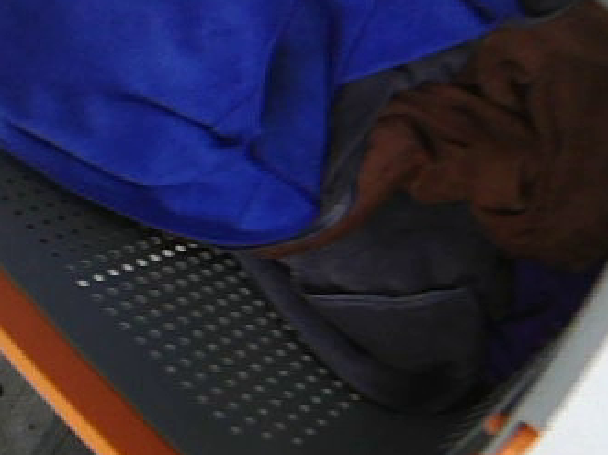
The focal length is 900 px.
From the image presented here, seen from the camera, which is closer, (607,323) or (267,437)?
(607,323)

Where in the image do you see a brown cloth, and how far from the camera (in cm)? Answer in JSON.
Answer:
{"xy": [539, 131], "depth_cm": 39.3}

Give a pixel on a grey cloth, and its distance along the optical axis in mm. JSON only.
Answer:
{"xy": [408, 314], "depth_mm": 408}

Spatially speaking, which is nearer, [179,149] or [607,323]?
[607,323]

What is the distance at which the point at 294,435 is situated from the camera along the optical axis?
40.6 centimetres

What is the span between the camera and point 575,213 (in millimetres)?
385

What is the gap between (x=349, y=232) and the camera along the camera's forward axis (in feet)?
1.42

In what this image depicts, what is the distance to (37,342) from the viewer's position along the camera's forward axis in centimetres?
38.5

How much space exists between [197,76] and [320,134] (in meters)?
0.08

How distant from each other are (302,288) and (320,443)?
0.08 metres

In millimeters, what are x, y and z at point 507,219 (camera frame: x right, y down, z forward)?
(89, -4, 400)

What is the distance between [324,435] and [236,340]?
2.61 inches

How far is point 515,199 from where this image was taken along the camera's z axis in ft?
1.30

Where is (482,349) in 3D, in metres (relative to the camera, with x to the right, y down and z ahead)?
(0.082, 0.056, 0.420)

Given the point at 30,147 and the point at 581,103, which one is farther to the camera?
the point at 30,147

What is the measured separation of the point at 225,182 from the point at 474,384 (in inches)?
6.16

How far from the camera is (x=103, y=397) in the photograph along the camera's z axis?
1.242ft

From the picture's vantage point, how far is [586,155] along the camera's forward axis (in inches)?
14.98

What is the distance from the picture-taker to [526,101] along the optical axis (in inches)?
15.68
